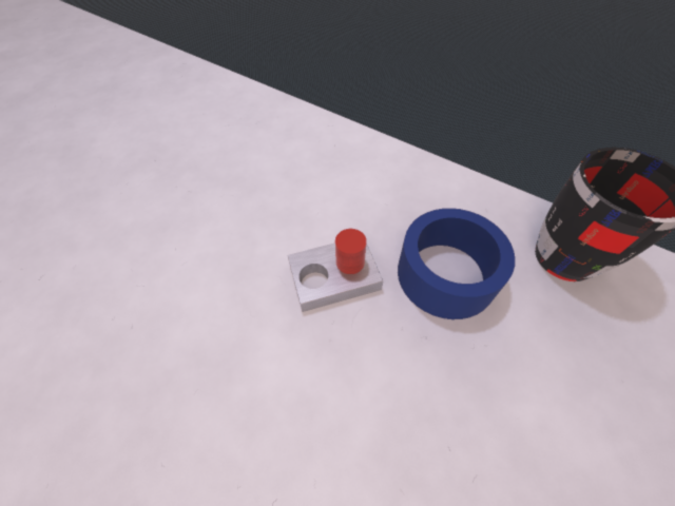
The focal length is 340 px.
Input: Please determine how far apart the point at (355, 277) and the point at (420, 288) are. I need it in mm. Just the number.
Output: 63
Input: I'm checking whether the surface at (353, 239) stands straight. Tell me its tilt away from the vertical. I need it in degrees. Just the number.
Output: 90
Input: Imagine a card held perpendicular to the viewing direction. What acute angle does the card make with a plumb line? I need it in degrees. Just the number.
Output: 55
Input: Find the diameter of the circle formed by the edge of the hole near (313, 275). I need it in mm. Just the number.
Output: 30
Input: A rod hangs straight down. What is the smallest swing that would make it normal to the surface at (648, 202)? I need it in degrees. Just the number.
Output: 87
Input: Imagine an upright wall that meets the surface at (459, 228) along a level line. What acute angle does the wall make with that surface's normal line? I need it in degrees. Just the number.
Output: 90
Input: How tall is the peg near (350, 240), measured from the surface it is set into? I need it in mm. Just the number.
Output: 36
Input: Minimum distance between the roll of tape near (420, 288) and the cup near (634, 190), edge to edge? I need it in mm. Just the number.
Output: 41
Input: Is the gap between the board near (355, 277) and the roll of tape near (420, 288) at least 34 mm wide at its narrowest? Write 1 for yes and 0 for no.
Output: 0
